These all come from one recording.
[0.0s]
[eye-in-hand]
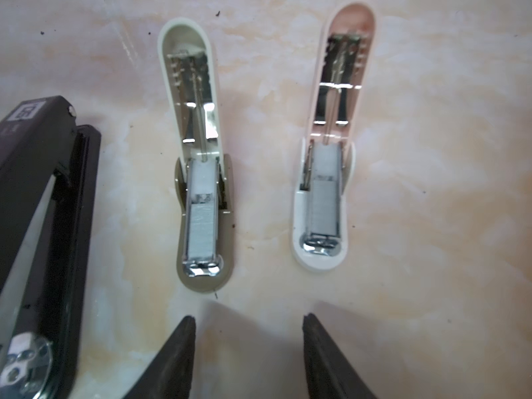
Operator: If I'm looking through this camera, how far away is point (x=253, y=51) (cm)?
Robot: 19.4
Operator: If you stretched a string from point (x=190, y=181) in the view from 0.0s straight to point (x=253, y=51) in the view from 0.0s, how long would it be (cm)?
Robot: 14.2
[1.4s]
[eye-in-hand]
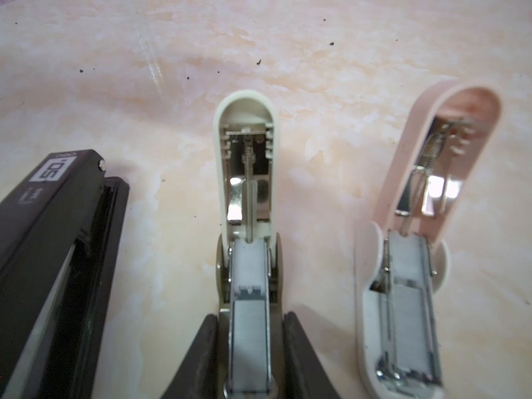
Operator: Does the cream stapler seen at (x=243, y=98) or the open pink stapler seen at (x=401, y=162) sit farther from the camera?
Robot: open pink stapler
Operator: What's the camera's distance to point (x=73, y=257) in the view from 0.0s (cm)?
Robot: 10.7
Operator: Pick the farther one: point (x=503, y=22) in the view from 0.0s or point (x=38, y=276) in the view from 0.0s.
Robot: point (x=503, y=22) in the view from 0.0s
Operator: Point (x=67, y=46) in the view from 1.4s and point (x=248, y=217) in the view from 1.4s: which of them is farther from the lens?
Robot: point (x=67, y=46) in the view from 1.4s
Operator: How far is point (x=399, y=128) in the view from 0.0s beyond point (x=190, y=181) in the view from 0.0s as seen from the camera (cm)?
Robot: 4.6
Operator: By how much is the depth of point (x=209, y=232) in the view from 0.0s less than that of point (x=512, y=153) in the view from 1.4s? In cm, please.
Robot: 5.5
